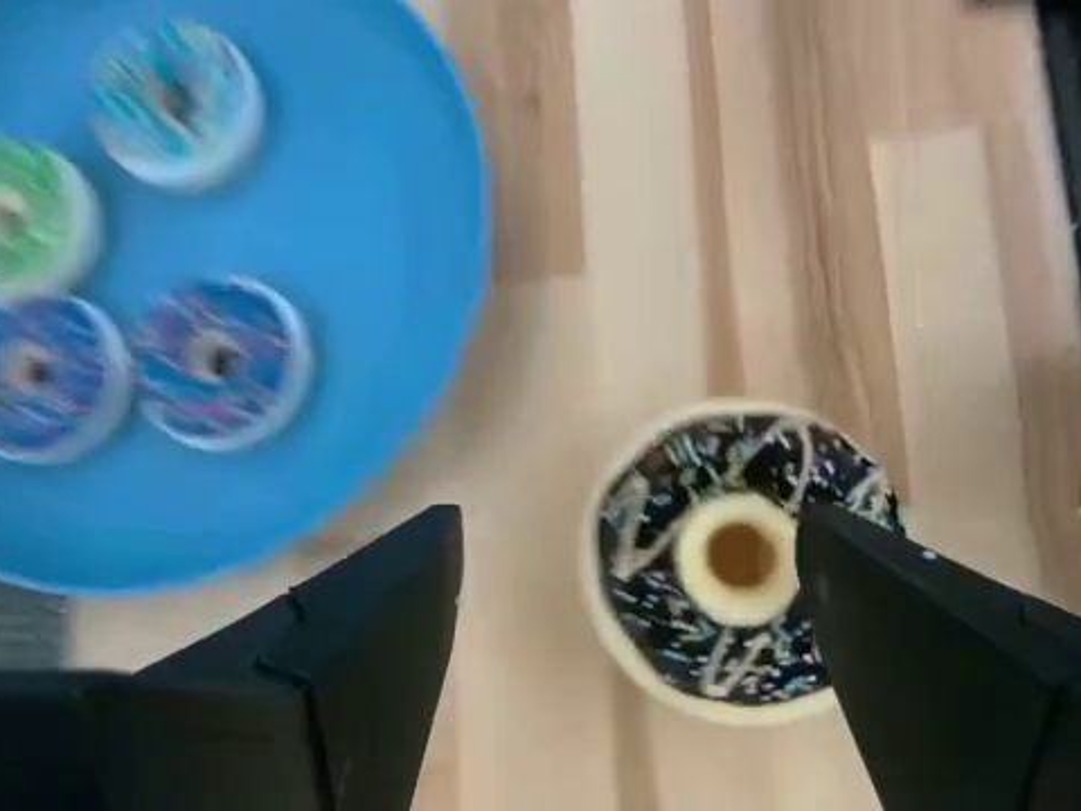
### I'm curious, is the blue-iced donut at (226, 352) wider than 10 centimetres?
No.

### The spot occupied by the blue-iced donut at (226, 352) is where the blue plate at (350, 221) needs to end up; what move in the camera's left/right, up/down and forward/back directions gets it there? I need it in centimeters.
Left 2.6 centimetres, down 3.5 centimetres, back 1.4 centimetres.

